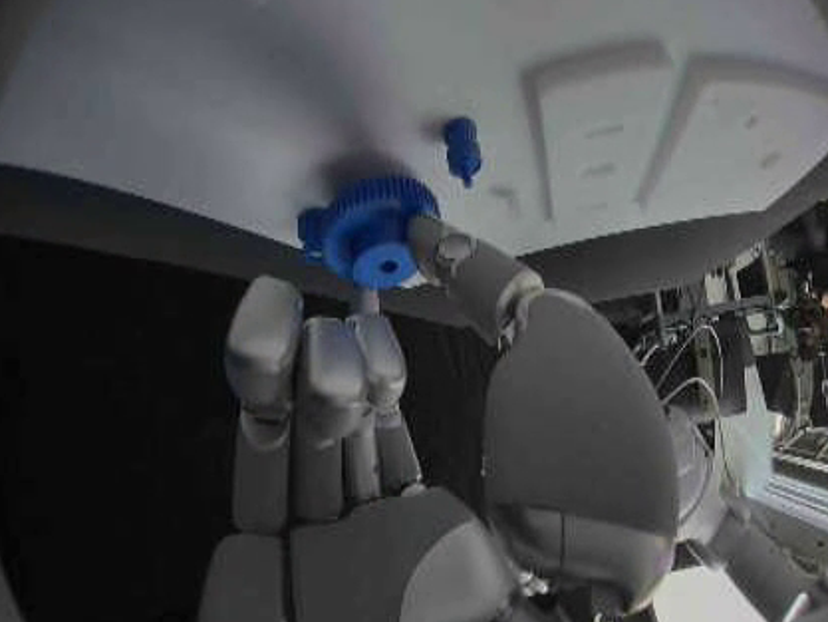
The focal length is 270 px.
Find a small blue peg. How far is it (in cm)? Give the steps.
Position in the image: (463, 150)
Endpoints: (455, 118), (471, 186)
Span in the image = √((471 - 455)² + (186 - 118)²) = 70 px
True span ≈ 2.3 cm
Depth = focal length · true span / span in the image = 270 · 2.3 / 70 = 8.9 cm
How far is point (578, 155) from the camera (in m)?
0.101
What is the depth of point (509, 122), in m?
0.093
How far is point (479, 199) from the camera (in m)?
0.148
